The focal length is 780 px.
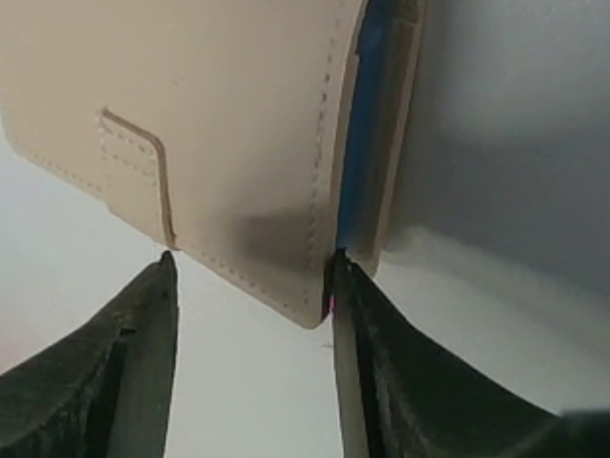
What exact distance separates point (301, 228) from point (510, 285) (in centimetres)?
4.1

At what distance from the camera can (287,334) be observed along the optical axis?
20.7 cm

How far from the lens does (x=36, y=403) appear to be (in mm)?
82

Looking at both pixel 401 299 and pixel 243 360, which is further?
pixel 243 360

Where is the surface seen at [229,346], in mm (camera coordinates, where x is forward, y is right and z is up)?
(231, -22, -34)

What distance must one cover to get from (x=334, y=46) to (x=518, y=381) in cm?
8.1

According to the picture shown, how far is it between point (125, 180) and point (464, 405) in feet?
0.368

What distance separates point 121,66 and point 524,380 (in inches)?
4.04

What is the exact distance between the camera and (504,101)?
12.9cm

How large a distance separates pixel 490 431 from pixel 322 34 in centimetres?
7.0

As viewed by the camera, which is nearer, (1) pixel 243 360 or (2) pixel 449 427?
(2) pixel 449 427

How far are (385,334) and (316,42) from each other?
4.7cm

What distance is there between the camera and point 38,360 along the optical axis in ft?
0.319

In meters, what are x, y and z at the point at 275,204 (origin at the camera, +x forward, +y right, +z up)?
(0.144, -0.006, 0.005)

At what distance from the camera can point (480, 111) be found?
13.4 cm

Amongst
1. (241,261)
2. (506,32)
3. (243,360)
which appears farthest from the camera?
(243,360)

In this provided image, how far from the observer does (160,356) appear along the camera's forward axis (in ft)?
0.410

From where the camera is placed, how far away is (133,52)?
150 mm

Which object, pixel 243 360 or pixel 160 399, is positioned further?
pixel 243 360

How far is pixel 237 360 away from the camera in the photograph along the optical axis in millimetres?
231

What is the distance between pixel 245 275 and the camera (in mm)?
159

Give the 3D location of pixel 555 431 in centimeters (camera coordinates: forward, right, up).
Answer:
(3.7, 1.2, -0.9)

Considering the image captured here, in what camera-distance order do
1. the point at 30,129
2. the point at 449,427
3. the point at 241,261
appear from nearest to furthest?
the point at 449,427 < the point at 241,261 < the point at 30,129
